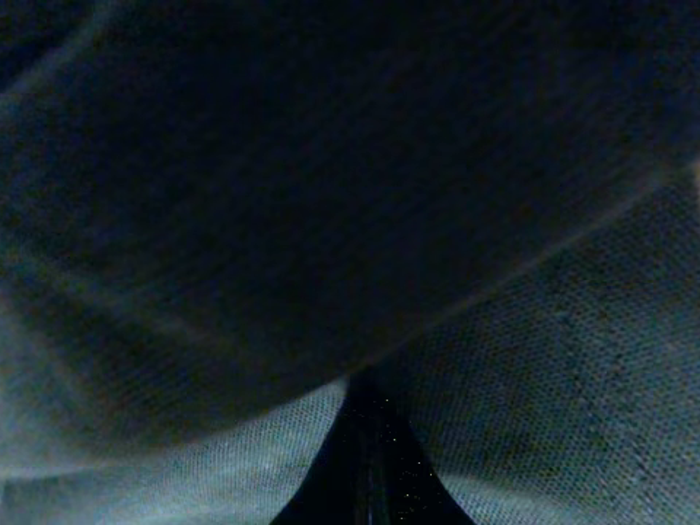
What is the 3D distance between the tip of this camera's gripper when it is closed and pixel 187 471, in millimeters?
47

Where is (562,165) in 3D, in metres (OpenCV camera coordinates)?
(0.029, -0.013, 0.064)

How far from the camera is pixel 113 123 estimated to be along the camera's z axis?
77 mm

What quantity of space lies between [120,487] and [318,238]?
0.296 ft

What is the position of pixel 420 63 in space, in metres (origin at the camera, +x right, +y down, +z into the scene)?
(0.009, -0.026, 0.061)

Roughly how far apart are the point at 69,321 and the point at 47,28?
0.053 metres

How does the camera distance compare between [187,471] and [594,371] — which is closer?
[594,371]

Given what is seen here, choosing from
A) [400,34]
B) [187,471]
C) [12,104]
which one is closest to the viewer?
[400,34]

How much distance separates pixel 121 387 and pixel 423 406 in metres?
0.063

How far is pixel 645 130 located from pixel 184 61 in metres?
0.064

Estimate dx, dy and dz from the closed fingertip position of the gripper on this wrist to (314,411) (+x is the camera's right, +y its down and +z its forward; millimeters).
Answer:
(-11, -4, 1)

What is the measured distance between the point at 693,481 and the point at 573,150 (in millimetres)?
63

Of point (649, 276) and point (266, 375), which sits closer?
point (649, 276)

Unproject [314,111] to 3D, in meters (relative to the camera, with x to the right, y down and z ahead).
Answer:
(-0.005, -0.022, 0.068)

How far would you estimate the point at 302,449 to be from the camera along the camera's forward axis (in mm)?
100

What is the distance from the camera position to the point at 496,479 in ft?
0.295

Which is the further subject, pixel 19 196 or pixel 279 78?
pixel 19 196

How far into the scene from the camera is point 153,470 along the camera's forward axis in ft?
0.374

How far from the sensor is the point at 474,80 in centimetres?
6.1

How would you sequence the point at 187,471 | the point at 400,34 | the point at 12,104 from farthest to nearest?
1. the point at 187,471
2. the point at 12,104
3. the point at 400,34

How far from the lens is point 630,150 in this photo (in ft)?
0.199

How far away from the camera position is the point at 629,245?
0.223ft

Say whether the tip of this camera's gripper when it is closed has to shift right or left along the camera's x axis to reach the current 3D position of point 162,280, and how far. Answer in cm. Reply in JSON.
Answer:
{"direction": "left", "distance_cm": 3.8}

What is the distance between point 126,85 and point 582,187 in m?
0.069

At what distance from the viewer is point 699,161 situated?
0.058 meters

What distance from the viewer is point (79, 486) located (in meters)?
0.126

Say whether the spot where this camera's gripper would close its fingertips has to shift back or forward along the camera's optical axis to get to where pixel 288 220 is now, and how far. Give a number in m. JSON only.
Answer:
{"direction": "back", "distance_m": 0.017}
